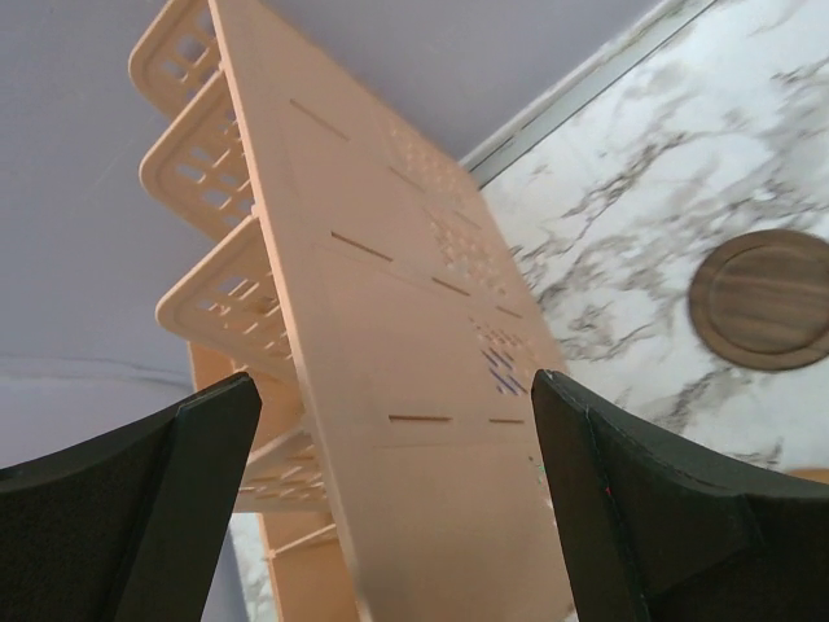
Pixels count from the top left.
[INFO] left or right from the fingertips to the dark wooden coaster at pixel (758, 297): right
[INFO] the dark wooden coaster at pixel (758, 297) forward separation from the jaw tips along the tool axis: 5.1 inches
